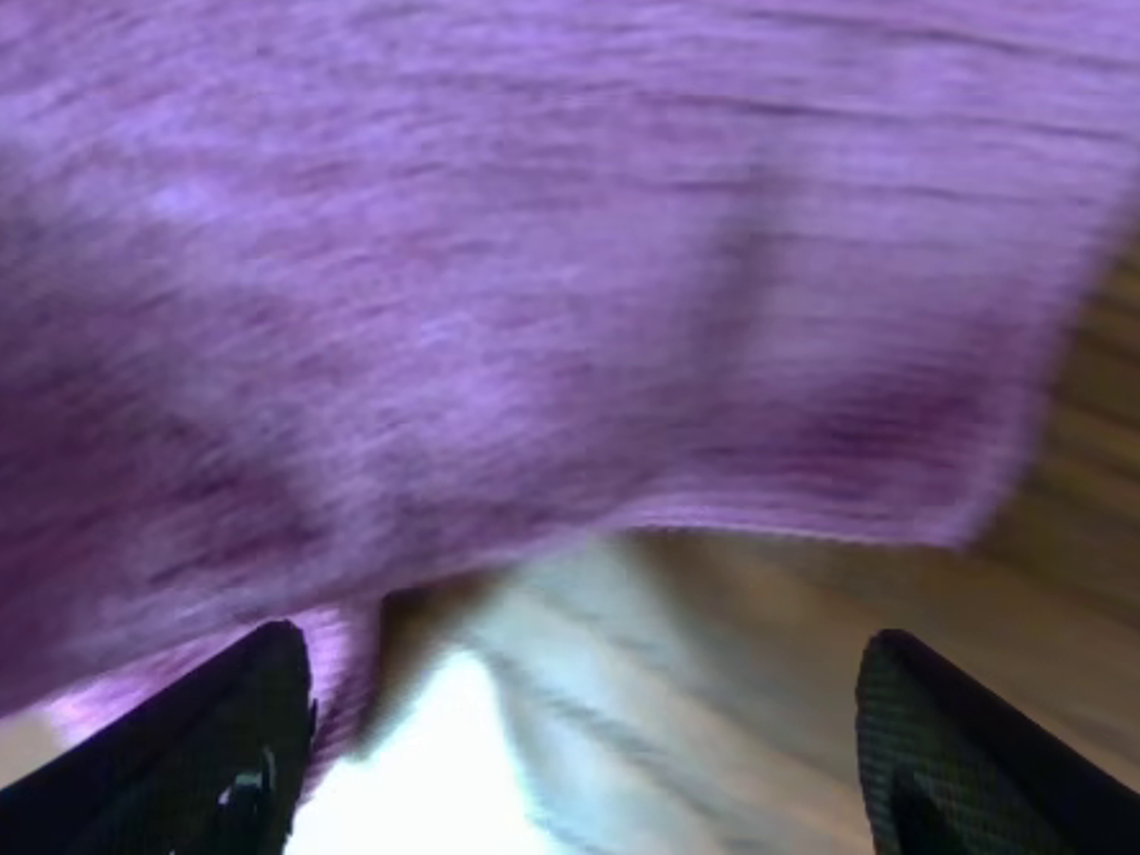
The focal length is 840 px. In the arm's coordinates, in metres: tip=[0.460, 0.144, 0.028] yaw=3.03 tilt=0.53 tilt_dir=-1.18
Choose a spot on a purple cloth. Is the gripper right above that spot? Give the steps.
Purple cloth: pixel (347, 255)
Where the gripper would land: (641, 618)
Error right in the picture ~ -0.052 m
Error up in the picture ~ 0.059 m
Picture right, in the arm's axes = (cos(yaw), sin(yaw)) = (cos(3.03), sin(3.03)) = (-0.994, 0.111)
Picture up, in the arm's axes = (-sin(yaw), cos(yaw)) = (-0.111, -0.994)
Move = error right * picture right + error up * picture up = -0.052 * (-0.994, 0.111) + 0.059 * (-0.111, -0.994) = (0.045, -0.064) m
Target = tip + move = (0.460, 0.144) + (0.045, -0.064) = (0.505, 0.080) m
Distance to move = sqrt(0.045**2 + (-0.064)**2) = 0.078 m
Lined up (within 0.02 m)? 0.078 >= 0.02, so no
